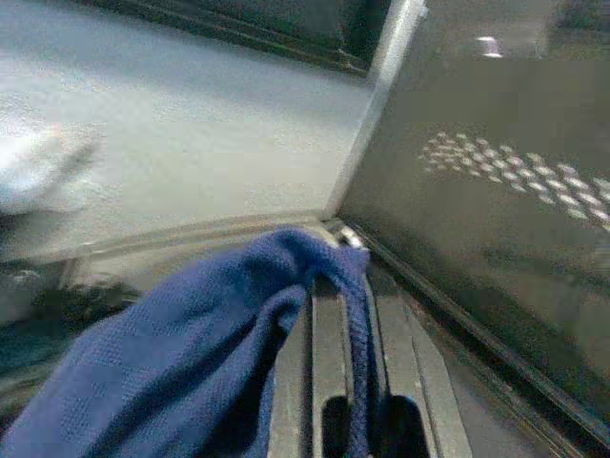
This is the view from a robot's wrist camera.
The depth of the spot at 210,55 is 42.5 cm.
